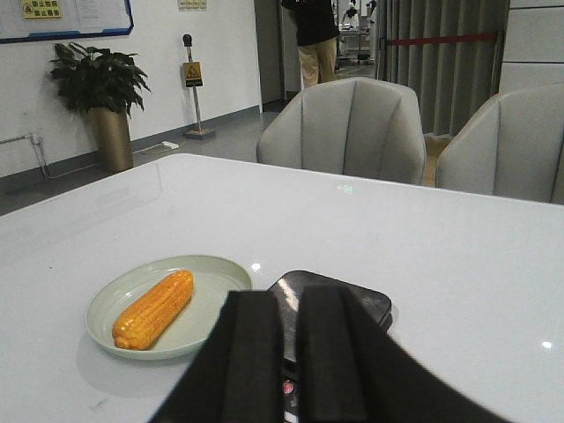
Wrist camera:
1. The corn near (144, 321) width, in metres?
0.044
